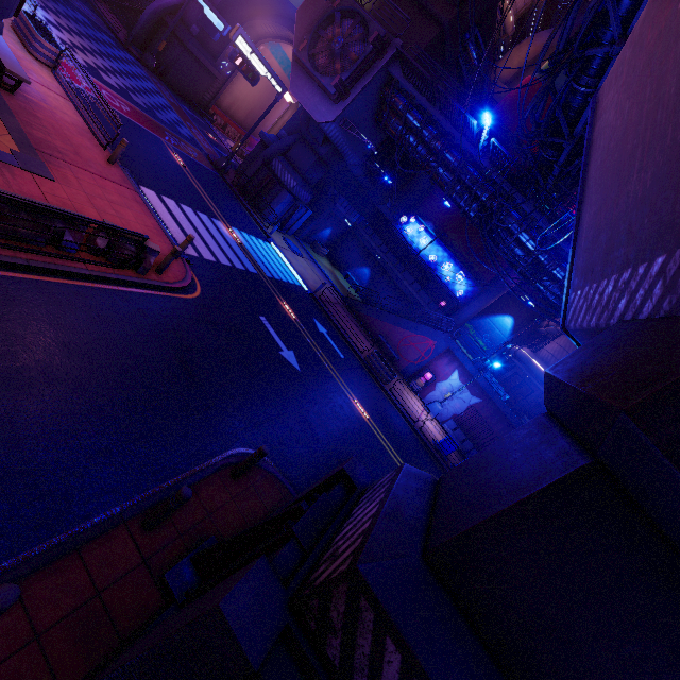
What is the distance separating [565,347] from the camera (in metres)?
29.0

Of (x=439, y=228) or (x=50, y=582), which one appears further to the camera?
(x=439, y=228)

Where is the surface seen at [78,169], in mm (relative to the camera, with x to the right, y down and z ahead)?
(-8365, -5447, 10859)

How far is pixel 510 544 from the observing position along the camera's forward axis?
10.5 ft

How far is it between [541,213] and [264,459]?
17.8 meters

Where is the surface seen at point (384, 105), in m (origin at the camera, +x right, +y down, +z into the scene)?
(2.88, -15.32, 22.23)

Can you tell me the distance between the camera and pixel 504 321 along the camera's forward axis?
4175 centimetres

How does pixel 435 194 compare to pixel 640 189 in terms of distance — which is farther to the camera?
pixel 435 194

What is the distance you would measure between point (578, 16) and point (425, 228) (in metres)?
34.5

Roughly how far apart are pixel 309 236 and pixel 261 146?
8.06m

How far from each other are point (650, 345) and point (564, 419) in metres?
1.13

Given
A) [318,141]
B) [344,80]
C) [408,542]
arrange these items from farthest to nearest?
[318,141]
[344,80]
[408,542]

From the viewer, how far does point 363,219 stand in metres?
36.8

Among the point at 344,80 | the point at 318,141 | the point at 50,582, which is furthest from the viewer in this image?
the point at 318,141

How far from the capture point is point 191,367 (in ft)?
30.1

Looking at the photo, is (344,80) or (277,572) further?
(344,80)

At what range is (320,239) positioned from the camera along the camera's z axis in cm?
3284

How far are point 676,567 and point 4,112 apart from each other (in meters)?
16.7

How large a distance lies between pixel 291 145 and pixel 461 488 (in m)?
28.5

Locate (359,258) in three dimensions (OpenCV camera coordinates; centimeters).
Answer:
(199, -825, 3450)

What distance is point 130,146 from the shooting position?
15.8 meters

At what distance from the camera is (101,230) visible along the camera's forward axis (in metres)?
7.96

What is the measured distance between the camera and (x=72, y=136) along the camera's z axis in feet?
39.2
